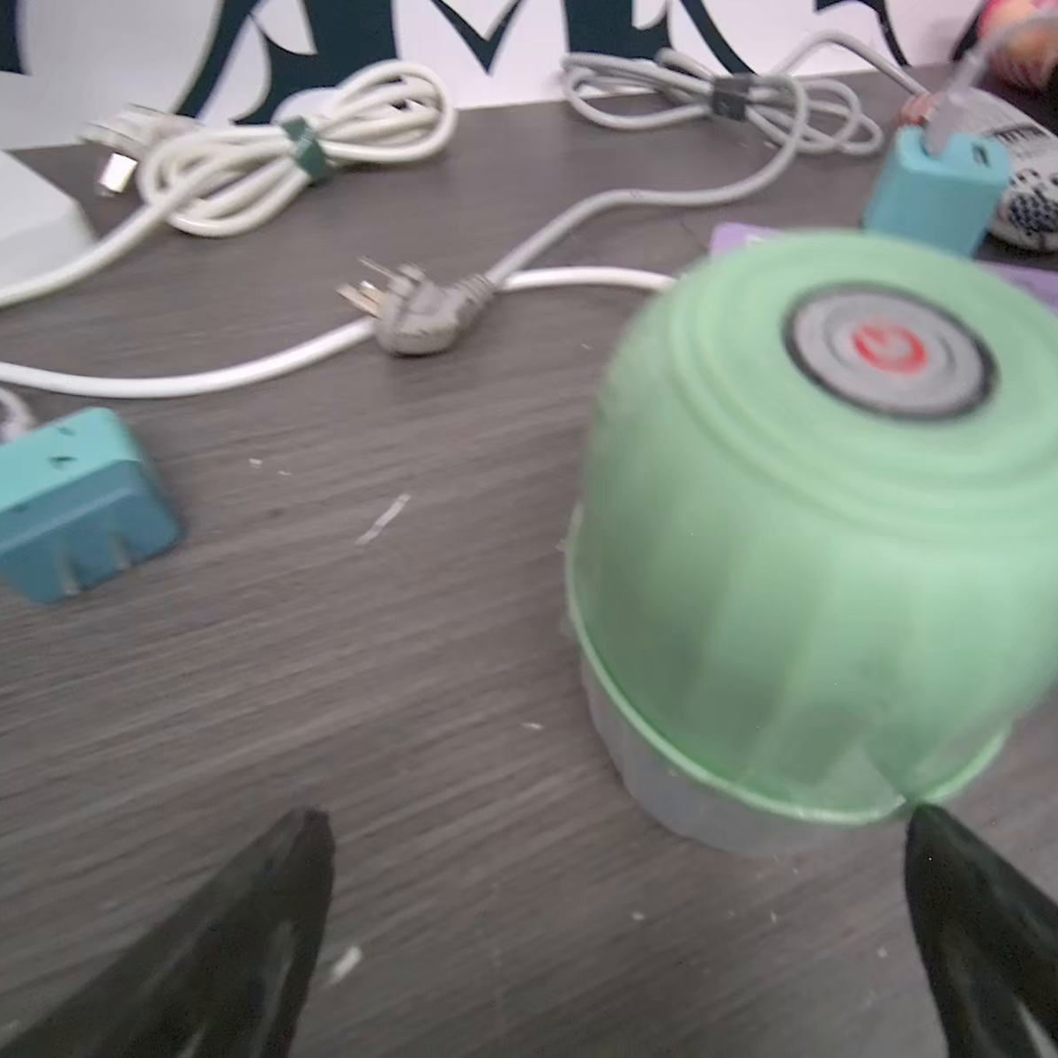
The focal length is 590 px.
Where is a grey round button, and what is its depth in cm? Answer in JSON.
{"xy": [878, 346], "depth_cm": 8.3}
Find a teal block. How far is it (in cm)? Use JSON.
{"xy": [936, 196], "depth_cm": 21.6}
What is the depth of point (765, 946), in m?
0.133
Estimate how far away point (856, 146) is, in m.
0.394
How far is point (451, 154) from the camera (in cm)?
37.1
